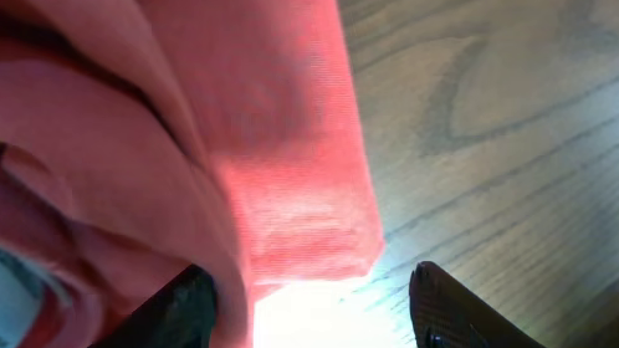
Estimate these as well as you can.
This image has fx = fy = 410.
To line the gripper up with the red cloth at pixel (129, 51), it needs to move 52 millimetres left.
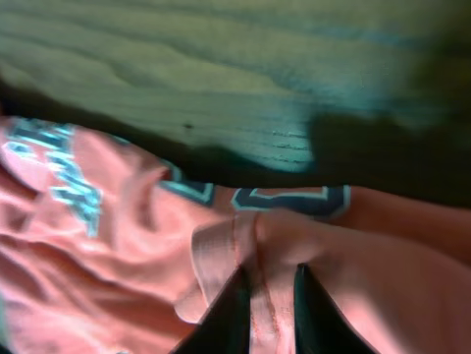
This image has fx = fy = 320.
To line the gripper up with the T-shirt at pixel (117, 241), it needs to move 80 millimetres left.
